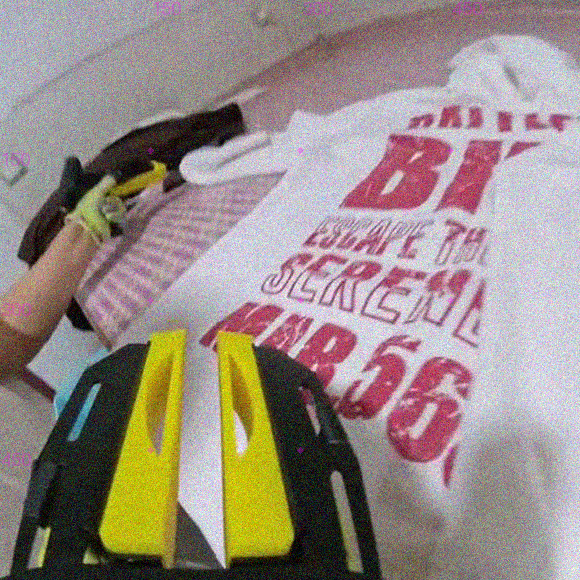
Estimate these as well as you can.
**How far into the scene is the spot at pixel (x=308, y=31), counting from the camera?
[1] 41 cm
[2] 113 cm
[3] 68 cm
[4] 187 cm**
[4]

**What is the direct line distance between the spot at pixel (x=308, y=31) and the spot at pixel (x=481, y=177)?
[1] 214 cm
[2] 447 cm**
[1]

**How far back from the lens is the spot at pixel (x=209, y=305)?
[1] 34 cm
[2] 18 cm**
[1]

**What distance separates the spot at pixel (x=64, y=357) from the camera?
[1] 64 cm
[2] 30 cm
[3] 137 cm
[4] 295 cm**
[3]

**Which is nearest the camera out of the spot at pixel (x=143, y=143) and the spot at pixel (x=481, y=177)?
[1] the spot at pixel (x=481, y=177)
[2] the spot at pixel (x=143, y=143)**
[1]

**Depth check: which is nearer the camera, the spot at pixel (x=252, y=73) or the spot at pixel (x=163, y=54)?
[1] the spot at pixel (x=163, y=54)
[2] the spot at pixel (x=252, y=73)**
[1]

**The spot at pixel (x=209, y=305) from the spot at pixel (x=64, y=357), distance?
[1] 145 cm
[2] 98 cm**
[1]

